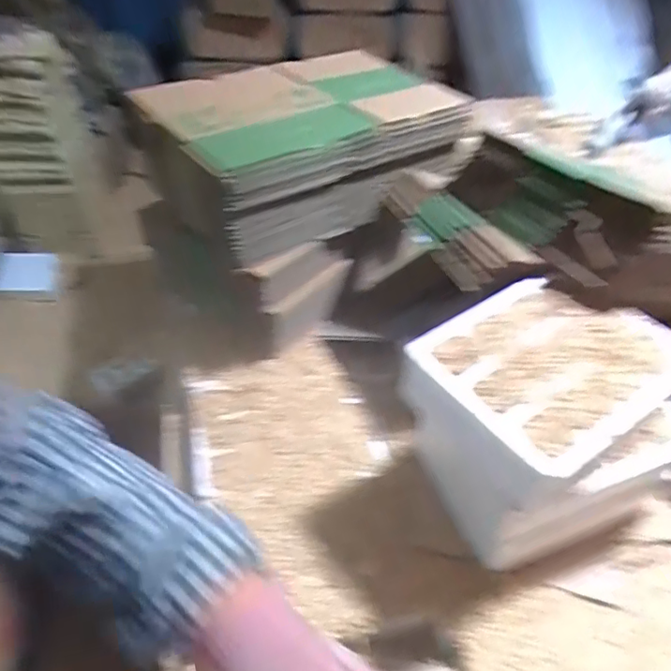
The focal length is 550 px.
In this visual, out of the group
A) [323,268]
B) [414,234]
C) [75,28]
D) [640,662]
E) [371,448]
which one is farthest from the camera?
[75,28]

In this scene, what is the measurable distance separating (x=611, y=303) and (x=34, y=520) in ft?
1.907

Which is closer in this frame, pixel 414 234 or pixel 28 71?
pixel 414 234

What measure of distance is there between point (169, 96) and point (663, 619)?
90.2 cm

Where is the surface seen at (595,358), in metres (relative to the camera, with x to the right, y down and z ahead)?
(0.258, 0.023, 0.541)

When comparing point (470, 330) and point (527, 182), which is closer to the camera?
point (470, 330)

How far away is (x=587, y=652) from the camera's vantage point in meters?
0.560

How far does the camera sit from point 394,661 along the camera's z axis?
560 mm

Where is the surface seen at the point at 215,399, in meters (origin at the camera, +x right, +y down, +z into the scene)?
(-0.168, 0.090, 0.763)

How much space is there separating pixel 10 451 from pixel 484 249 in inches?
21.45

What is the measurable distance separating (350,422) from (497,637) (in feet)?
1.007

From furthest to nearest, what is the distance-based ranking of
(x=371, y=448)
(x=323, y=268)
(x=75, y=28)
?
1. (x=75, y=28)
2. (x=323, y=268)
3. (x=371, y=448)

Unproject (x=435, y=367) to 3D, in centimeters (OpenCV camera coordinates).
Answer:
(9.9, 3.2, 53.9)

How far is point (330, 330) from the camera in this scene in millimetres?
833

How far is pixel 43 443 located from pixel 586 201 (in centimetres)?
57.9

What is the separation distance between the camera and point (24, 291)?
1824mm

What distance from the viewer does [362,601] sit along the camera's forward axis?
1.885ft

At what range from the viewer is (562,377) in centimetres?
52.5

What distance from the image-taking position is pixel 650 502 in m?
0.656

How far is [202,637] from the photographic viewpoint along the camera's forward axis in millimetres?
287

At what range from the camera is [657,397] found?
0.519 m

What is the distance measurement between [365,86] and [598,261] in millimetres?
477

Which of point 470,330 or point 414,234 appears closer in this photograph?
point 470,330
